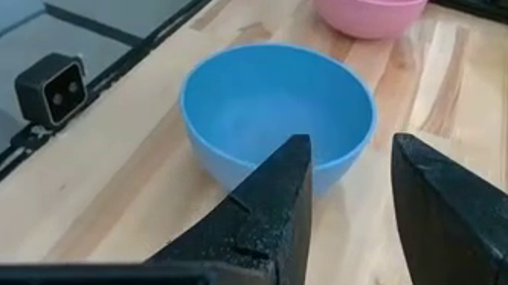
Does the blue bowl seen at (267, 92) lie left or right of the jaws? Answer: left
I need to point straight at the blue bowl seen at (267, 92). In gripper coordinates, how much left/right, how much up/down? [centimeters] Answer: 5.4 cm left and 11.0 cm down
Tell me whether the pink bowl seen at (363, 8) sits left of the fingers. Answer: no
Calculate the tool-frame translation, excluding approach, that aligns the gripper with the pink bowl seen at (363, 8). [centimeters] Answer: 4.1 cm right and 5.9 cm down
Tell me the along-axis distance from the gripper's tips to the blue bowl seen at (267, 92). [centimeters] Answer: 32.2 cm
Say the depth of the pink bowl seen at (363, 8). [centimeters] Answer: 54.5 cm
